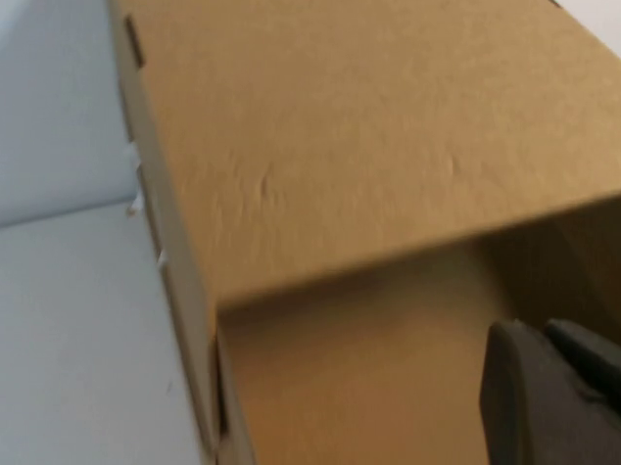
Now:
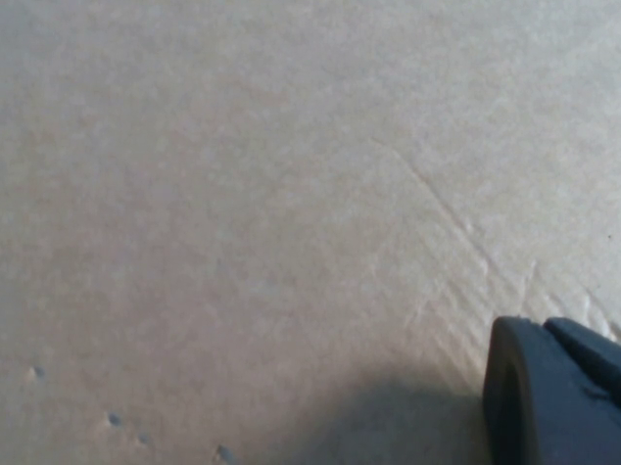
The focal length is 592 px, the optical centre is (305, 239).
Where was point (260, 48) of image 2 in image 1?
[313, 56]
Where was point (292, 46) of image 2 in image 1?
[328, 56]
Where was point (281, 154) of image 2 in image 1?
[315, 93]
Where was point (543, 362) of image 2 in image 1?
on the gripper
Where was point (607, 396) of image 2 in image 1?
on the gripper
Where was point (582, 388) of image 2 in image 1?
on the gripper
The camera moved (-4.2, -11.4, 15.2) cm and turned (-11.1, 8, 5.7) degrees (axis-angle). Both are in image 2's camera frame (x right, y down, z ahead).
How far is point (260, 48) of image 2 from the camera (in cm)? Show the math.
Same point in image 1: (313, 56)
Lens distortion: small
Without the rotation = (313, 56) rotated by (11.1, -8, -5.7) degrees = (201, -78)
Disparity in y = -78 − 48 = -126 px
Pixels from centre = -78 − 239 = -317 px
Depth = (focal length × move down − pixels from centre × move ahead) ÷ disparity = (592 × (-11.4) − (-317) × 15.2) ÷ (-126) = (-6748.8 − (-4818.4)) ÷ (-126) = -1930.4 ÷ (-126) = 15.3 cm
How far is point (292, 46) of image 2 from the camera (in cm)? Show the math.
Same point in image 1: (328, 56)
Lens distortion: small
Without the rotation = (328, 56) rotated by (11.1, -8, -5.7) degrees = (217, -78)
Disparity in y = -78 − 46 = -124 px
Pixels from centre = -78 − 239 = -317 px
Depth = (focal length × move down − pixels from centre × move ahead) ÷ disparity = (592 × (-11.4) − (-317) × 15.2) ÷ (-124) = (-6748.8 − (-4818.4)) ÷ (-124) = -1930.4 ÷ (-124) = 15.6 cm
